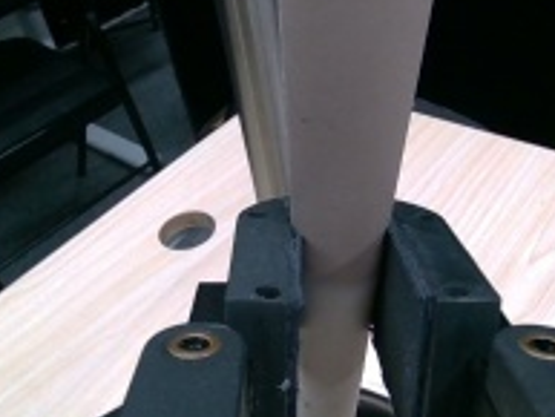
Between pixel (375,254) and the spatula handle at pixel (346,93), what's the distance? Measure in millimetres. Format: JSON
=> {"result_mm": 30}
does the spatula handle at pixel (346,93) sit further than 50 mm away from the lens
Format: JSON
=> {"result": true}
How far does the camera sit from pixel (84,383)? Measure in millimetres. Format: JSON
=> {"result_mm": 433}
How far away from the viewer does pixel (375,254) sit? Measure in millimetres. Format: JSON
=> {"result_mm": 99}
